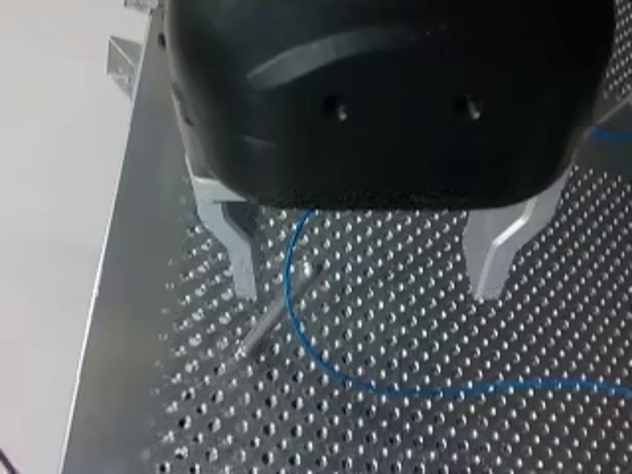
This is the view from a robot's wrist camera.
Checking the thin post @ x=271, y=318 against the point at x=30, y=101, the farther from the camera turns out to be the point at x=30, y=101.
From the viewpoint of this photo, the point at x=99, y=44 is 21.1in away.
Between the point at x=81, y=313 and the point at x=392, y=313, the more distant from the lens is the point at x=392, y=313.
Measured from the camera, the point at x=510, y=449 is 19.2in away.
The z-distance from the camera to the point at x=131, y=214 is 18.5in.
